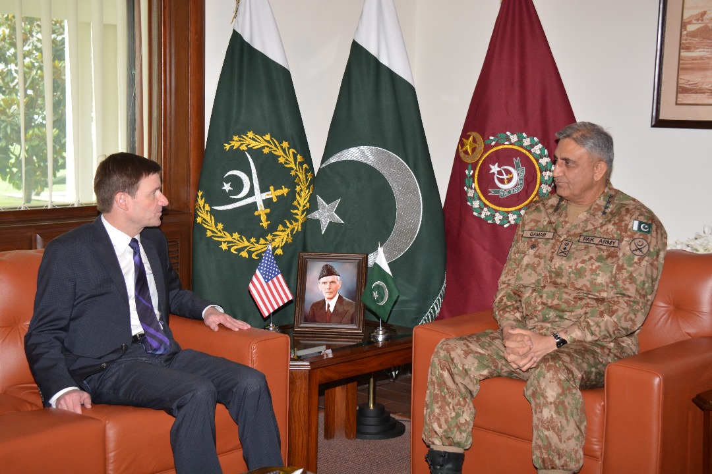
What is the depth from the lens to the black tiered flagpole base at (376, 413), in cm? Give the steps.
Edge pixels: (373, 373), (373, 439)
True size across the view ≈ 29.5 cm
Size in pixels = 439 - 373 = 66 px
Focal length ≈ 750 px
Distance from the camera = focal length * true size / size in pixels = 750 * 29.5 / 66 = 335.2 cm
